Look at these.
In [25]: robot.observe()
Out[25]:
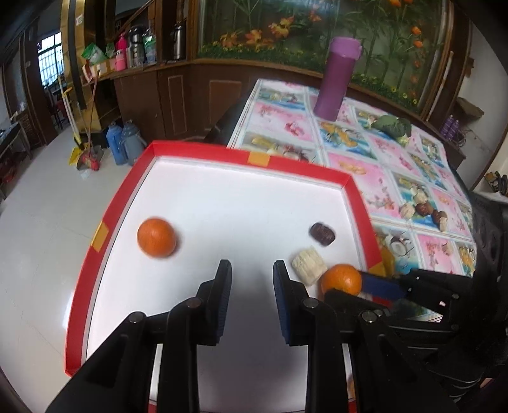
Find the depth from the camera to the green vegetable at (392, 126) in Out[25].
40.7 cm

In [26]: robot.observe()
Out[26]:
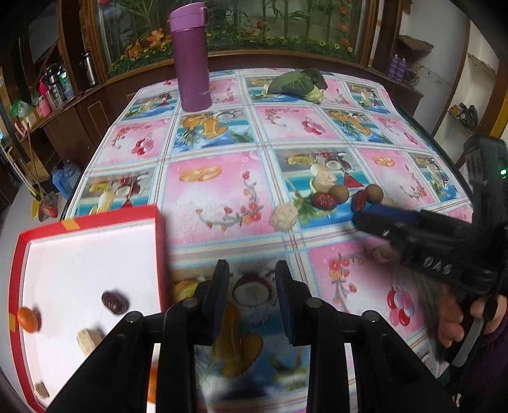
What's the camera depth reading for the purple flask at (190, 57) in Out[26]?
24.2 cm

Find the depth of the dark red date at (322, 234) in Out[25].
17.8 cm

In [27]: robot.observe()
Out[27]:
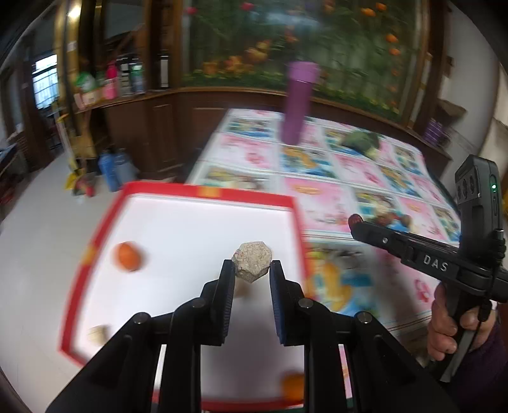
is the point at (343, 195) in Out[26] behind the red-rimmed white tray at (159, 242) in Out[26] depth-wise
yes

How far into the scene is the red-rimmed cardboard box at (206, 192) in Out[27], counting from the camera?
27.2 cm

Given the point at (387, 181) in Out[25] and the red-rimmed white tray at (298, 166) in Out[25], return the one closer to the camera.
the red-rimmed white tray at (298, 166) in Out[25]

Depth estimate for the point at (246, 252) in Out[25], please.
16.9 cm

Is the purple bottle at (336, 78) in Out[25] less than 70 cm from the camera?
yes

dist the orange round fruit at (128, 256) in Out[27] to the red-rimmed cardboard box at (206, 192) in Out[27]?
14.0 cm

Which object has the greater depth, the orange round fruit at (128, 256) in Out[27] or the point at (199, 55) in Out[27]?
the point at (199, 55) in Out[27]

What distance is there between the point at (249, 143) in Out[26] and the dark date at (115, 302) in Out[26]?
25.3 cm

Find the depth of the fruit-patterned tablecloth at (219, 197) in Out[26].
21.5 cm

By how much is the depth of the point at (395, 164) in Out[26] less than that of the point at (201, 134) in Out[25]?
117.9 cm

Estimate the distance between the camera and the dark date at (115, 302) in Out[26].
12.4 cm

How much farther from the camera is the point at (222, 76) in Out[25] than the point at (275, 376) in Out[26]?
94.0 cm

